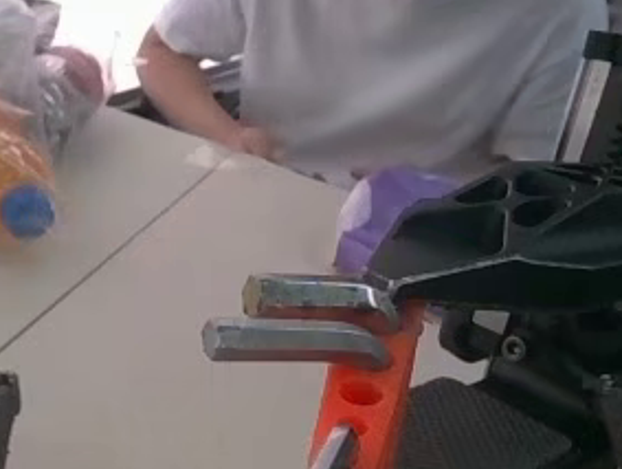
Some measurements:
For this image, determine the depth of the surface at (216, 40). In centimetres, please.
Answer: 108.0 centimetres.
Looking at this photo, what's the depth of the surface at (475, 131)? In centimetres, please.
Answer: 105.5 centimetres.
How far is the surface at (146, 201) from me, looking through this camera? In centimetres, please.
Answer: 62.0 centimetres.
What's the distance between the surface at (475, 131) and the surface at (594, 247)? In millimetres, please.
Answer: 929 millimetres.
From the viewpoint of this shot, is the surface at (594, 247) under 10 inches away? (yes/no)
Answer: Yes.
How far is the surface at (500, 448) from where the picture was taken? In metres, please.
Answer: 0.161 metres.
